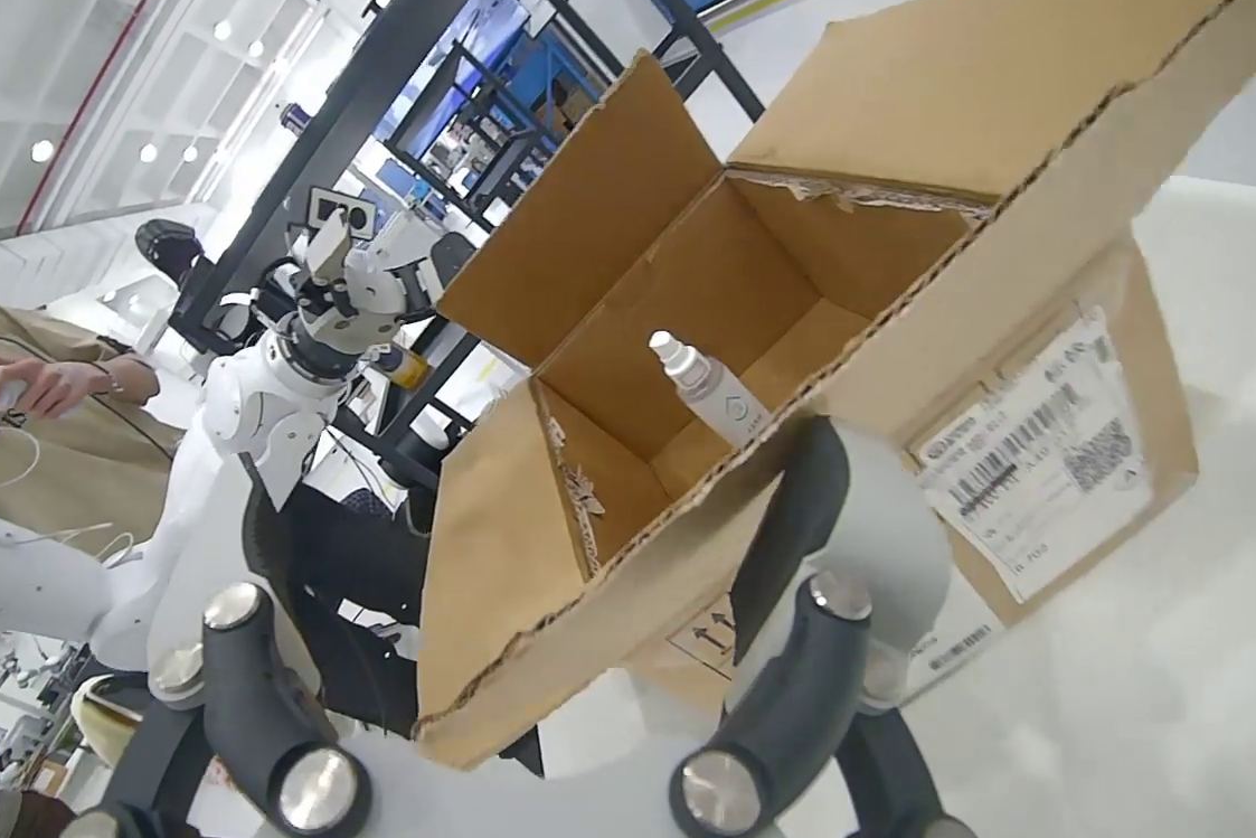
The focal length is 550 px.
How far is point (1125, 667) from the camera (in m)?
0.215
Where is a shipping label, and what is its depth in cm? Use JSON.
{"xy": [1045, 469], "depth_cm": 20.5}
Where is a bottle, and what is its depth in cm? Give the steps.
Pixel: (700, 393)
Edges: (685, 404), (724, 365)
Size in the image = √((724 - 685)² + (404 - 365)²) = 55 px
True size ≈ 3.9 cm
Distance = focal length × true size / size in the image = 550 × 3.9 / 55 = 39.0 cm
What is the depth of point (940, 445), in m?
0.192
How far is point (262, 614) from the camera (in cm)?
7.7
